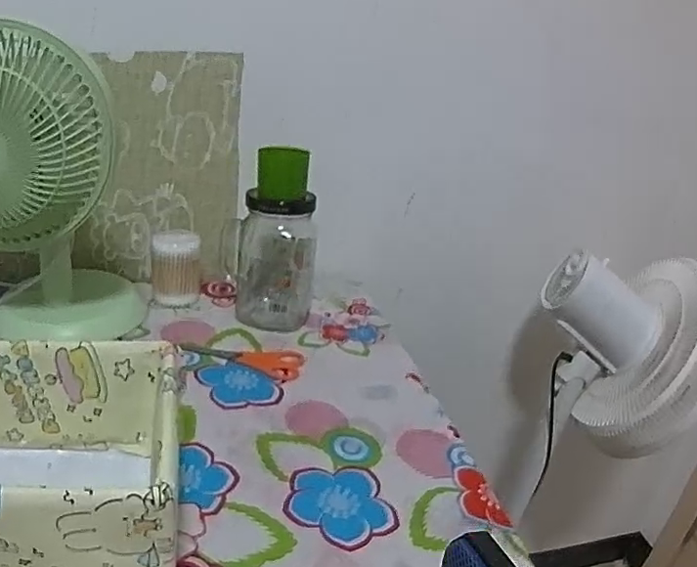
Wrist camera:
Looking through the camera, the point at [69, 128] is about 43.3 cm away.
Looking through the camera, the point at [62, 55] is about 41.1 cm away.
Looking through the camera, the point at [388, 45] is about 69.9 cm away.
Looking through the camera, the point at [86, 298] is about 59.7 cm away.
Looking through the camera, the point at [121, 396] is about 38.1 cm away.
